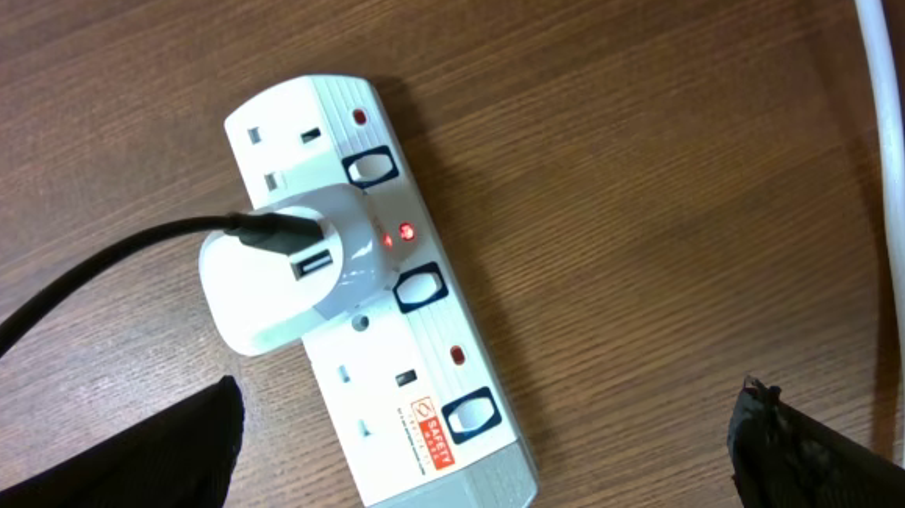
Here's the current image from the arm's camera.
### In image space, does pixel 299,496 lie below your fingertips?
yes

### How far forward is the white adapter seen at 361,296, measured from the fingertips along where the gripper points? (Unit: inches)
3.2 inches

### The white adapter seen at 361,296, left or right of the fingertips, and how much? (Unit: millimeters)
left by 45 millimeters

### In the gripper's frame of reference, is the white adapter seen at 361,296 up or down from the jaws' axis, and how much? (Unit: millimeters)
down by 27 millimeters

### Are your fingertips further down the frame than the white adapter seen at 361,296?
yes

